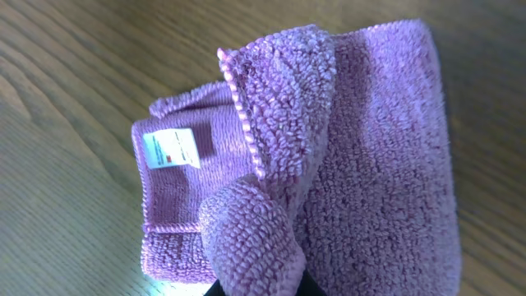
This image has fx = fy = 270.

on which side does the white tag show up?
Left
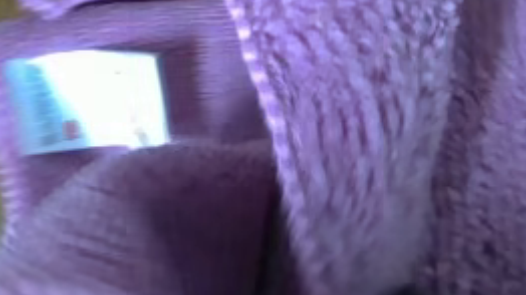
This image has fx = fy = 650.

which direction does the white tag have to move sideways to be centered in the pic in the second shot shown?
Right
